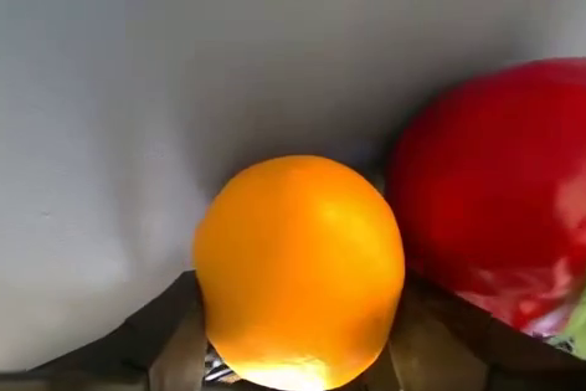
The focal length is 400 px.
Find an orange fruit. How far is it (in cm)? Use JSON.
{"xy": [298, 253], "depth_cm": 8.2}
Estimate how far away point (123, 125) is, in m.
0.09
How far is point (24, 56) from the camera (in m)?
0.07
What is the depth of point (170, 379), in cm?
7.0
